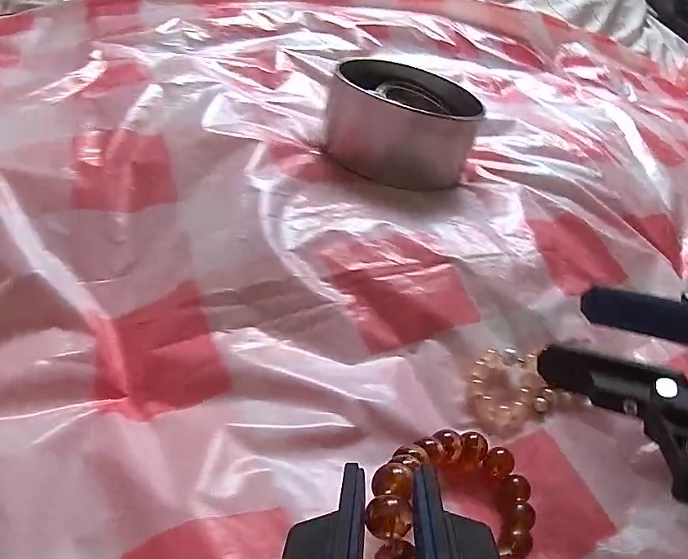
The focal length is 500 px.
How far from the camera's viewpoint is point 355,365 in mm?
194

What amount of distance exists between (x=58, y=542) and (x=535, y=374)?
19.3 centimetres

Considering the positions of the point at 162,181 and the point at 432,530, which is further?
the point at 162,181

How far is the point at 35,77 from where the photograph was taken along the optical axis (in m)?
0.289

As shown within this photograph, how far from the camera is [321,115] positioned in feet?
1.072

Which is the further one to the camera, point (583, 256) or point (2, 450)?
point (583, 256)

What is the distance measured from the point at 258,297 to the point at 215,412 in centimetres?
5.3

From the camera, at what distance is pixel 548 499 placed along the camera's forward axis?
161mm

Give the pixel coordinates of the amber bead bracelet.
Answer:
(389, 518)

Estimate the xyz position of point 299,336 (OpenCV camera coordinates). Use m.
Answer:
(-0.018, 0.022, 0.198)

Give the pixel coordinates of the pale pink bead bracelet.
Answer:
[504,389]

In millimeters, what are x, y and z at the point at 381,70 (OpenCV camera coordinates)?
(23, -145, 327)

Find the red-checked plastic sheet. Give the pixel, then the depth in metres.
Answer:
(59, 312), 0.181 metres

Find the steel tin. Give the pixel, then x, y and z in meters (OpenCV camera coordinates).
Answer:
(404, 122), at (0.032, -0.087, 0.266)

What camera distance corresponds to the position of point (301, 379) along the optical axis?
18.3cm

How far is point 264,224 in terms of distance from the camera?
9.05 inches

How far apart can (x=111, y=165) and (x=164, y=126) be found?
44 millimetres

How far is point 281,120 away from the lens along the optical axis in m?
0.302

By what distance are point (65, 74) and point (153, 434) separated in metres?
0.271

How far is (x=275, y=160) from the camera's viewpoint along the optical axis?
0.879 ft

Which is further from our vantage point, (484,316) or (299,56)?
(299,56)
